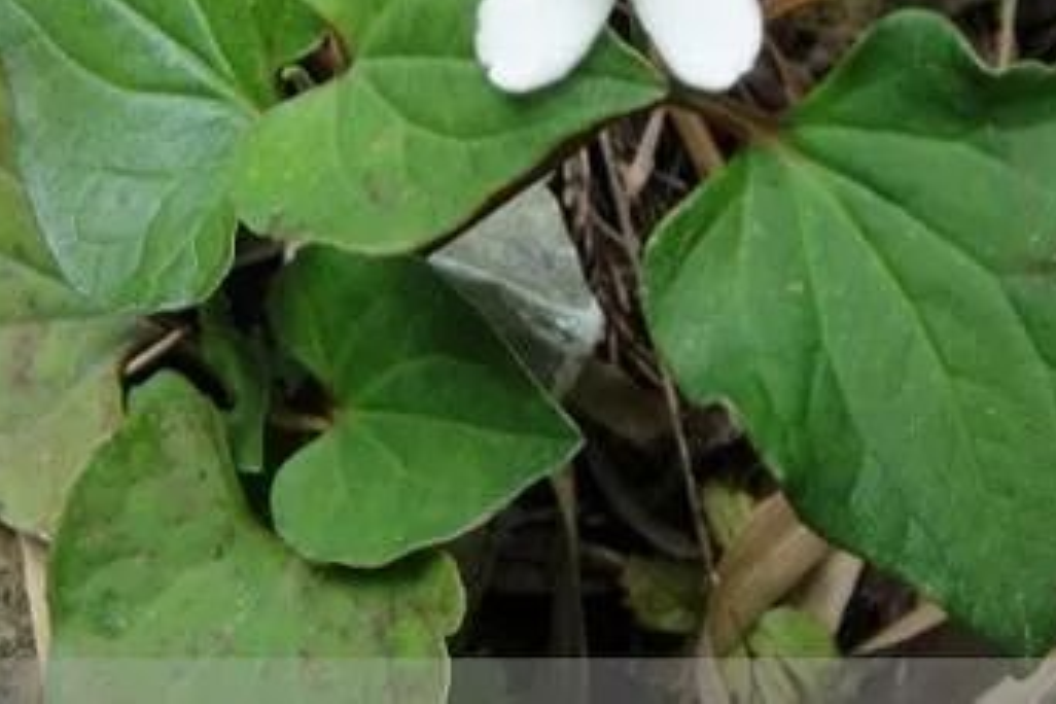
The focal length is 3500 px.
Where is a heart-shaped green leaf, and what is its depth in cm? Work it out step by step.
Location: (930, 322)
Edges: (838, 69), (1048, 643)
Span in pixels = sqrt((1048 - 838)**2 + (643 - 69)**2) = 611 px
Real span ~ 5.4 cm
Depth = focal length * real span / span in pixels = 3500 * 5.4 / 611 = 30.9 cm
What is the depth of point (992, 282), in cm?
31.2
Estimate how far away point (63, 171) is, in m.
0.328
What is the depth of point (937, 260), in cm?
31.3
